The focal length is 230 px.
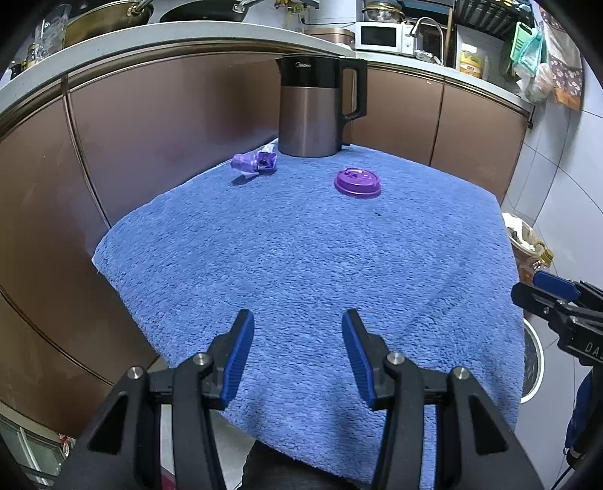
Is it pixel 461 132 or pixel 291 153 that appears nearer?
pixel 291 153

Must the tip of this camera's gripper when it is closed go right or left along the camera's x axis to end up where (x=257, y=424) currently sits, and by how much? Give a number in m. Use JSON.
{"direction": "left", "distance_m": 0.030}

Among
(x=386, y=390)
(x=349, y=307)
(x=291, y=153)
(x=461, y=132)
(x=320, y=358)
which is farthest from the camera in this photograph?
(x=461, y=132)

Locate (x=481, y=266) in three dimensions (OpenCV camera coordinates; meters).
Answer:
(0.238, 0.016, 0.231)

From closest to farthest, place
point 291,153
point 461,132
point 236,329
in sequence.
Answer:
point 236,329, point 291,153, point 461,132

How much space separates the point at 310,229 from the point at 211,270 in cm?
12.9

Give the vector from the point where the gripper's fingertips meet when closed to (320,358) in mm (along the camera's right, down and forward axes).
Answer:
(18, 47, 38)

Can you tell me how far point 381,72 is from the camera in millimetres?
797

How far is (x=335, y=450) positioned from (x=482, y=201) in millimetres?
502

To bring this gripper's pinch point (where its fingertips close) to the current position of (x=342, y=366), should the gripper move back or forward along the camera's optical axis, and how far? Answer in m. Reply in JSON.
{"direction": "forward", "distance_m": 0.032}

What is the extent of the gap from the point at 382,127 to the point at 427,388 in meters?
1.208

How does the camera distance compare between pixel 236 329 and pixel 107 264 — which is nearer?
pixel 236 329

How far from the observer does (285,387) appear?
0.497 feet

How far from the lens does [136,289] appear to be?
21.7cm

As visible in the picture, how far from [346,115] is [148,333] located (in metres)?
0.539

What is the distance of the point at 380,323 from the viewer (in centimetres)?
18.8

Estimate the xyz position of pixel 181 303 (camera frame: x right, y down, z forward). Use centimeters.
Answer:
(-11.6, 5.0, 20.6)

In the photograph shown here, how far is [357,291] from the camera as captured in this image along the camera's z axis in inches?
8.51

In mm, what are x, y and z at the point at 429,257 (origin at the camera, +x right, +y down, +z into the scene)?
(158, 4, 247)

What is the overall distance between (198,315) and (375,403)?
0.592ft

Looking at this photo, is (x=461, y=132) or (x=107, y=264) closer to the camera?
(x=107, y=264)

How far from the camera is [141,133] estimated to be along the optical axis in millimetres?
293

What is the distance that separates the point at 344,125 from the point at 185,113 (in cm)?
34.9

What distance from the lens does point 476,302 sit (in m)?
0.193

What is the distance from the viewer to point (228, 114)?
0.437 metres

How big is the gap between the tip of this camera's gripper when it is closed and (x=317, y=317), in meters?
0.071

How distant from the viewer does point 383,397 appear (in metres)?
0.061
